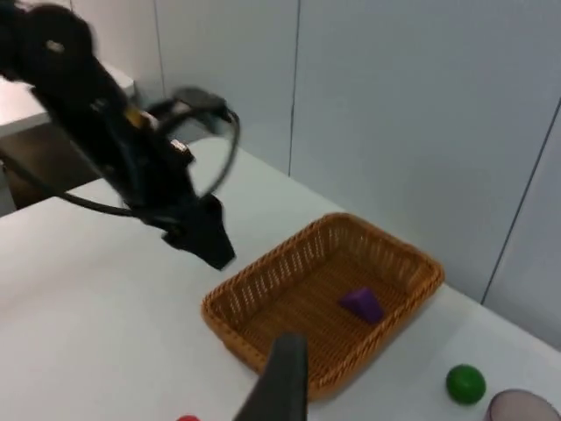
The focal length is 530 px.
(1) Roughly how far is point column 449, row 345 from point column 378, row 144 in the actual scene (cm)?
Solution: 31.3
(2) Roughly how far is point column 494, row 378 from point column 273, row 257 in the actual scene (cm)?
Solution: 31.6
(3) Roughly how far is point column 507, row 21 from point column 228, row 103 in the actual scene (cm)?
Solution: 58.5
(4) What depth would a depth sensor at the camera report for point column 449, row 345 (cm)?
Solution: 70.3
